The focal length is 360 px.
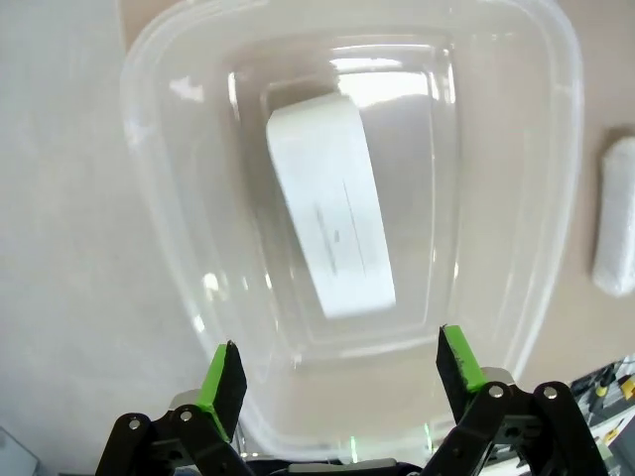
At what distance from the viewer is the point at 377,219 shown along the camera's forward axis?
19.4 cm

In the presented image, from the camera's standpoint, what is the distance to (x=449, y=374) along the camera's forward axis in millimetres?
119

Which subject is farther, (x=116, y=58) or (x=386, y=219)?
(x=386, y=219)

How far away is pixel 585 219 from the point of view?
0.289 metres

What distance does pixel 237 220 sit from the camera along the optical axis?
26.1 cm

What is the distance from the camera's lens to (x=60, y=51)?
0.188 meters

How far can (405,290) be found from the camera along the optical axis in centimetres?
31.4

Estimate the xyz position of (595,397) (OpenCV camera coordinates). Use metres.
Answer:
(0.785, 0.435, 0.720)

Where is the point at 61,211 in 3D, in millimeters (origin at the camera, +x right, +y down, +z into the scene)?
(-219, -27, 252)

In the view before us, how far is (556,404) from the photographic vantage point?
0.081 meters

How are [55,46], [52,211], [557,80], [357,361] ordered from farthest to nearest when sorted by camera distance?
[357,361]
[52,211]
[55,46]
[557,80]

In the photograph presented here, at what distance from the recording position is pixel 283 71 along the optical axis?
214mm

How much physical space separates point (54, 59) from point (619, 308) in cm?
68.4

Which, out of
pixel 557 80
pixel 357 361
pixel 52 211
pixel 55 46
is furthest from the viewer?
pixel 357 361

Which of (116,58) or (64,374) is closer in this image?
(116,58)

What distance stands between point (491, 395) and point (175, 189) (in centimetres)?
15.7

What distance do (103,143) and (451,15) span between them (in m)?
0.266

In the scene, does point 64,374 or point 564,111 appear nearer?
point 564,111

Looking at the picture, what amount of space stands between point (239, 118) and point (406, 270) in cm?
18.4

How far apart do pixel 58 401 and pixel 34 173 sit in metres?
0.364

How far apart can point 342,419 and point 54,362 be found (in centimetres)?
37.5

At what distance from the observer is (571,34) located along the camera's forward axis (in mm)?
199

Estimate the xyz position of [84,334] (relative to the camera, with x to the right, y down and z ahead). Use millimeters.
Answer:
(-251, 99, 323)
